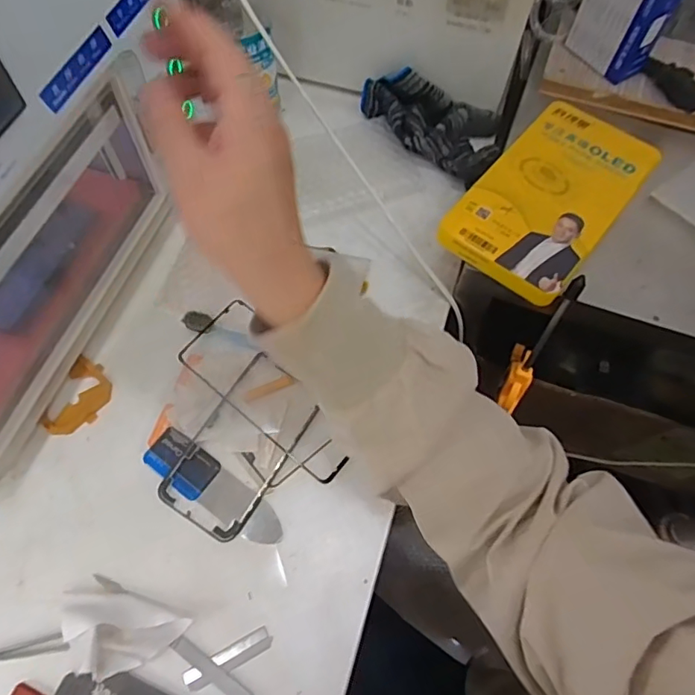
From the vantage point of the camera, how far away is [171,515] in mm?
374

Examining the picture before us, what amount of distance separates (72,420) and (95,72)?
0.835 ft

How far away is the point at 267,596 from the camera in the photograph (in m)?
0.36

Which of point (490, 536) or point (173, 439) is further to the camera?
point (173, 439)

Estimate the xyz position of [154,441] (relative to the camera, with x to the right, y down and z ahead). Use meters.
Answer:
(-0.151, 0.073, 0.403)

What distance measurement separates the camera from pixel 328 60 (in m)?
0.56

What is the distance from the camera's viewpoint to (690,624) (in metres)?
0.25

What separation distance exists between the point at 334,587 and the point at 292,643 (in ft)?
0.15

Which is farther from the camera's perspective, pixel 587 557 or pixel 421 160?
pixel 421 160

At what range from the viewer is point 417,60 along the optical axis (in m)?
0.54

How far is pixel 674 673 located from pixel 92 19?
0.47 metres

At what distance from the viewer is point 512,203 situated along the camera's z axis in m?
0.43

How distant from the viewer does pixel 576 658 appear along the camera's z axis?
278 millimetres

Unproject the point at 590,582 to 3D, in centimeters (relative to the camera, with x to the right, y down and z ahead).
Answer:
(12.7, 12.3, 28.1)

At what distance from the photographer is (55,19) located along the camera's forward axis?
29.5 centimetres

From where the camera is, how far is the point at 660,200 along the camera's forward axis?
458 mm

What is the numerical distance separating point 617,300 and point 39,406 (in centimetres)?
45.2

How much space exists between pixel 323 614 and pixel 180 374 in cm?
21.1

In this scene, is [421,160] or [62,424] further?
[421,160]

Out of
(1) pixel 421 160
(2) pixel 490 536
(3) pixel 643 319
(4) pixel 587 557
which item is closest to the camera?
(4) pixel 587 557

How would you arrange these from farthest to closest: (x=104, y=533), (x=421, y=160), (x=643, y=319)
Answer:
(x=421, y=160)
(x=643, y=319)
(x=104, y=533)

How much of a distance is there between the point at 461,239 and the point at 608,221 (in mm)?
123

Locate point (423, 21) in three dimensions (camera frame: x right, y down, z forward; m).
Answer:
(0.069, -0.302, 0.492)
